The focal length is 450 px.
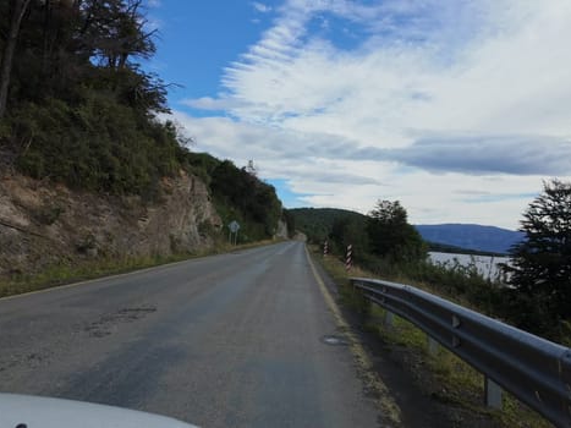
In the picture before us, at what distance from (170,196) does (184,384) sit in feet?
81.2

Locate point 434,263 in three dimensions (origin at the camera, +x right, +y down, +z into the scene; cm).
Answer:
(1110, 369, 3268)

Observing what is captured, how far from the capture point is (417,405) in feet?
13.5

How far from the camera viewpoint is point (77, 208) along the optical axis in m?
17.9

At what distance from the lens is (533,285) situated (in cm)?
2087

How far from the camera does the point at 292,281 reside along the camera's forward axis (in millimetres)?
15185

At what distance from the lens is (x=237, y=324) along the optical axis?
7.39 metres

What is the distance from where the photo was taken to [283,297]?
11.0 meters

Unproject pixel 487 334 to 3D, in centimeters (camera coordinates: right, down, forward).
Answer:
(177, 105, 382)

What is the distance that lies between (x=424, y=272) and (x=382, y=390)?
2742 cm

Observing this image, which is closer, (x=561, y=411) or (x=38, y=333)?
(x=561, y=411)

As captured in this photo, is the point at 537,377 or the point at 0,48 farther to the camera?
the point at 0,48

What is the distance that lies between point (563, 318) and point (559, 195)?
5973 millimetres

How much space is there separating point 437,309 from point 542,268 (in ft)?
61.4

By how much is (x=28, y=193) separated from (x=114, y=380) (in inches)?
532

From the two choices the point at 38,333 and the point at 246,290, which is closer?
the point at 38,333

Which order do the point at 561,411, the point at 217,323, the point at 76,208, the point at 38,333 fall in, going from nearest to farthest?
the point at 561,411 < the point at 38,333 < the point at 217,323 < the point at 76,208

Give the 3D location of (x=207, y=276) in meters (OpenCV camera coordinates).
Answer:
(-2.56, 2.07, 14.94)

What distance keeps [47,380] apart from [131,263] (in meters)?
14.7

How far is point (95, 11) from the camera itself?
77.7ft

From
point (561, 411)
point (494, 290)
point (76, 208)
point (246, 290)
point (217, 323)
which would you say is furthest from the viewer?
point (494, 290)

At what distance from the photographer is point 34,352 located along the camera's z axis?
5.28m

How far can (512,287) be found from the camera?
21937 millimetres
